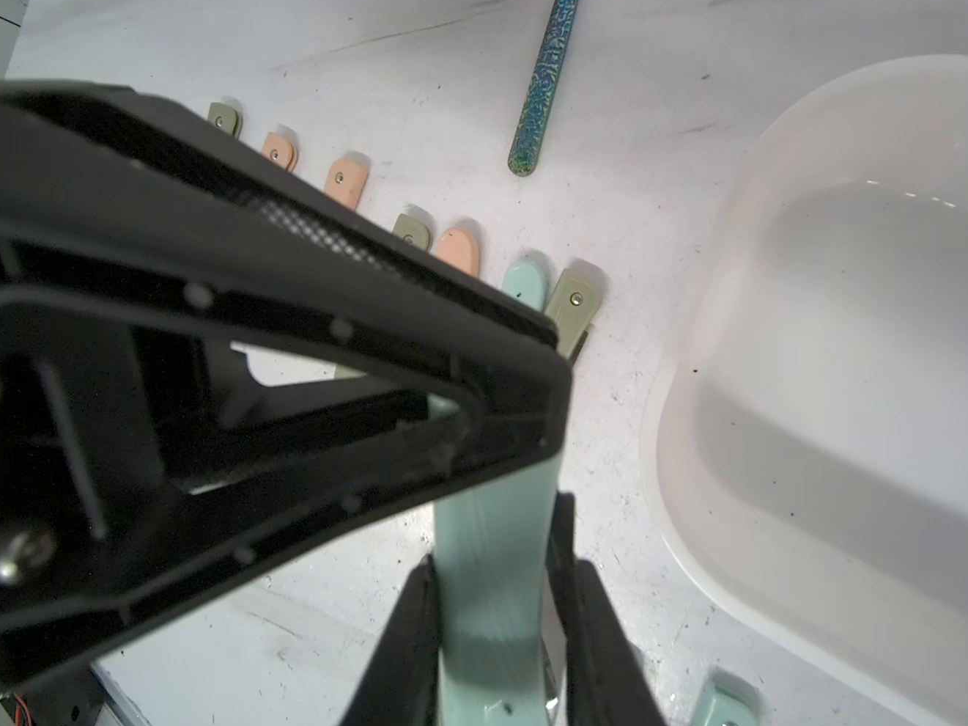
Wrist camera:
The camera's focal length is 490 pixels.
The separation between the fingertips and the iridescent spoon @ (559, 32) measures 0.233 meters.
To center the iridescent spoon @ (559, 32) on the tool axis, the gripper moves 0.026 meters to the right and 0.094 meters up.
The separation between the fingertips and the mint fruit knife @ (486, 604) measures 0.009 meters.
